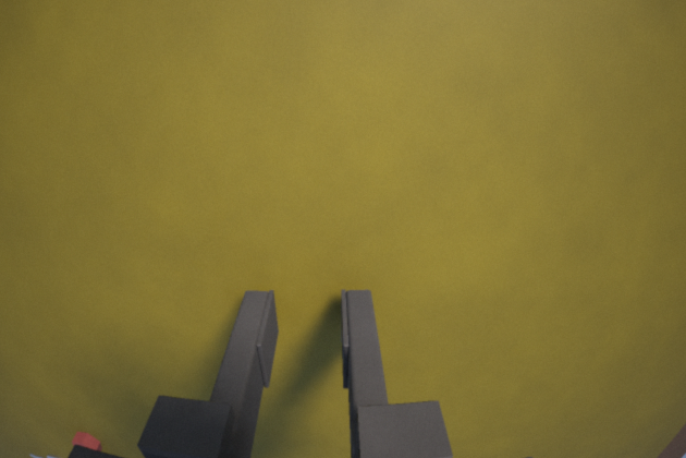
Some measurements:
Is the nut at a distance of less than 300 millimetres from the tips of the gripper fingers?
yes
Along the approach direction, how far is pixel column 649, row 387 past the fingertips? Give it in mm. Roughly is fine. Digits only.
6
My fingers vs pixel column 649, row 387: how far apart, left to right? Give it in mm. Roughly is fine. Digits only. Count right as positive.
246
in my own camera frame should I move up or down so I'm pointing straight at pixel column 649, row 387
down
